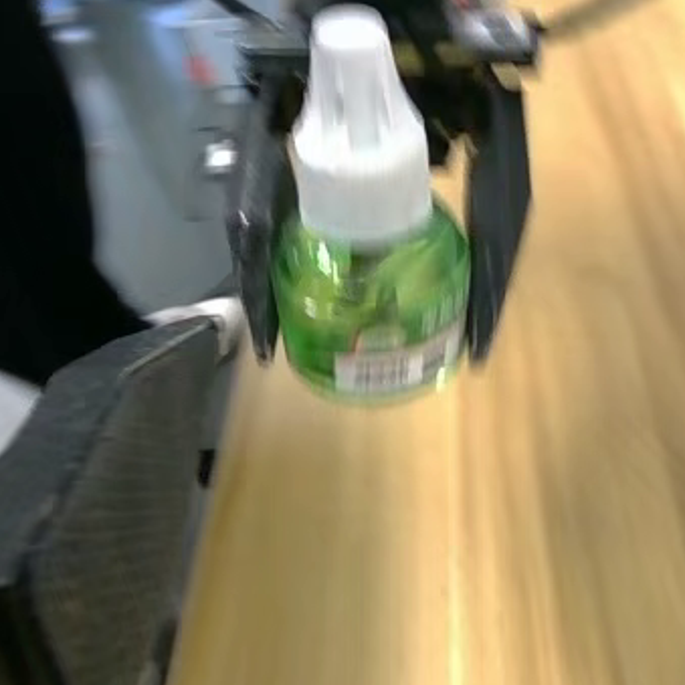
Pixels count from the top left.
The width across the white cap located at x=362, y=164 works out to 0.02 m.
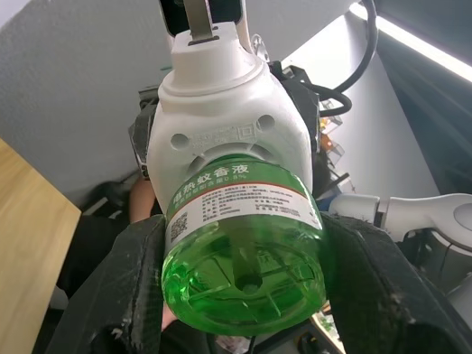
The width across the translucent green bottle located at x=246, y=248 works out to 0.04 m.
